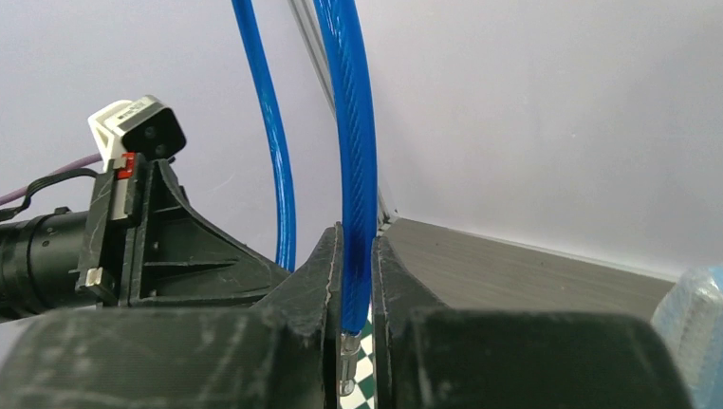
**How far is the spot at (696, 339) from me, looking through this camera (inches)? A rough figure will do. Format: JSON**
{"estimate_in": 16}

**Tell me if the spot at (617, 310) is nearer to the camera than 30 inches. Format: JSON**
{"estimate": true}

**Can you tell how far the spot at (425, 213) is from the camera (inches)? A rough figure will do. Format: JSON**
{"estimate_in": 38}

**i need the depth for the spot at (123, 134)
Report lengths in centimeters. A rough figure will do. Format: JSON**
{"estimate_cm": 26}

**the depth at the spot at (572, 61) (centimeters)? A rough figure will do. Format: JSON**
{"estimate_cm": 56}

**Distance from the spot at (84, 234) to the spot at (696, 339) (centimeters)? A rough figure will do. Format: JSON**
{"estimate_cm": 52}

